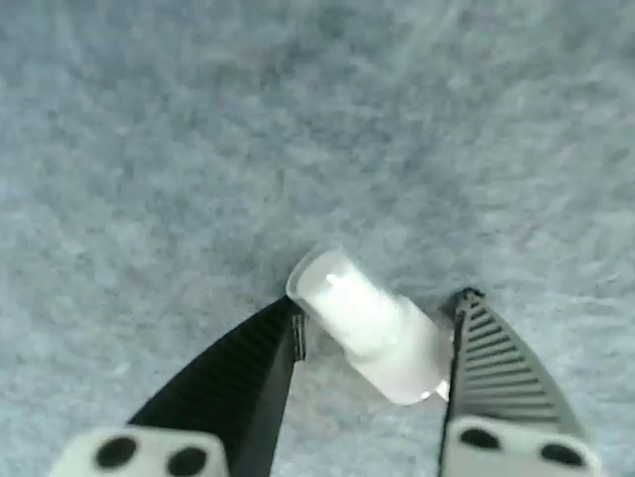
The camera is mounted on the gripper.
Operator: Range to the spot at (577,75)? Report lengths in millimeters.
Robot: Its depth is about 80 millimeters.
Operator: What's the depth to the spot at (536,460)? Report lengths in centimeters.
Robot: Somewhere near 7.1 centimeters.
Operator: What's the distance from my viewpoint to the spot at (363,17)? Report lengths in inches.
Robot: Somewhere near 3.1 inches.
